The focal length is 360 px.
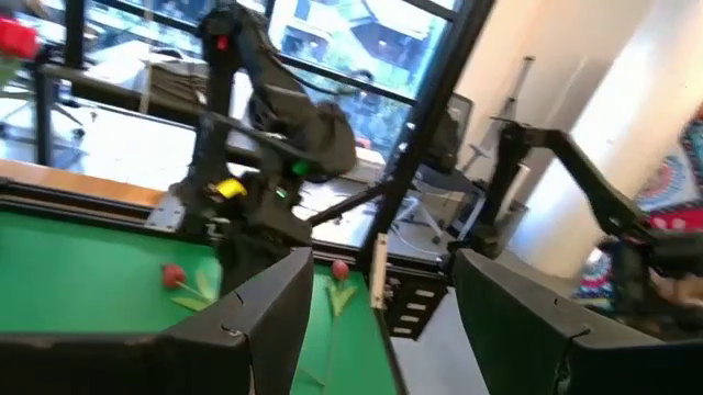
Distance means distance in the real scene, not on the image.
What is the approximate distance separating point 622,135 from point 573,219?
731 mm

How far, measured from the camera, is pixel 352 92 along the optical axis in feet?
11.577

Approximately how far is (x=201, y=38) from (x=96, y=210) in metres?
0.378

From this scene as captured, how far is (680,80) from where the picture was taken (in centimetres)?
242.1

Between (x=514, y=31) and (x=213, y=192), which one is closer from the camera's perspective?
(x=213, y=192)

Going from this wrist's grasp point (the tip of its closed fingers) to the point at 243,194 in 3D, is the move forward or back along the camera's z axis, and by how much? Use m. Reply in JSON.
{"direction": "forward", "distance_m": 0.254}

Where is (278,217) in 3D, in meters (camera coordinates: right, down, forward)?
(-0.072, 0.016, 0.335)

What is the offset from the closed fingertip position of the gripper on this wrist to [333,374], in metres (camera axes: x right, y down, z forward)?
(-0.043, 0.248, 0.434)

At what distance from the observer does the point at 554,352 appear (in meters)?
0.062

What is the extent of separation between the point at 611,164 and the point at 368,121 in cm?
215.8

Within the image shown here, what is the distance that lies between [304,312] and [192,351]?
0.051 m

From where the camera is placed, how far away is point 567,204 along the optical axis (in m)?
2.916

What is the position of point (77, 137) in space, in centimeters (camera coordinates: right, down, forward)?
(-182.9, -41.8, 231.6)

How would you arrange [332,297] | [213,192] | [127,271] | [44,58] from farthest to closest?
1. [44,58]
2. [332,297]
3. [127,271]
4. [213,192]

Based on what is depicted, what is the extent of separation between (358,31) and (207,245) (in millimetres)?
3078

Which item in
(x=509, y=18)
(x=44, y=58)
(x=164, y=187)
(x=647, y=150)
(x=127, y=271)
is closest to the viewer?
(x=127, y=271)

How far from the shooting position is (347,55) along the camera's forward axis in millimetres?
3351

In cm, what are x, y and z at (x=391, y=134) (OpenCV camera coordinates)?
(39.3, -71.5, 381.3)

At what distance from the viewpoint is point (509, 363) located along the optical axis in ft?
0.250

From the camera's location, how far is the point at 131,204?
2.291ft

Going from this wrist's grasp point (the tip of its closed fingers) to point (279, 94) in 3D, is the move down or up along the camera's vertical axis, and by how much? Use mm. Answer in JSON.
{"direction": "up", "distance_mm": 141}

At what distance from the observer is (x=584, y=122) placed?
115.31 inches

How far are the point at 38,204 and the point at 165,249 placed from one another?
22.4 centimetres

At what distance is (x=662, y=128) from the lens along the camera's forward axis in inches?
98.50

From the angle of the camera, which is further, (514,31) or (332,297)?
(514,31)

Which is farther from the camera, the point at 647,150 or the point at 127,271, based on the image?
the point at 647,150

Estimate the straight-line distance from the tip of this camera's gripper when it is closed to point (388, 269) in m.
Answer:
0.724
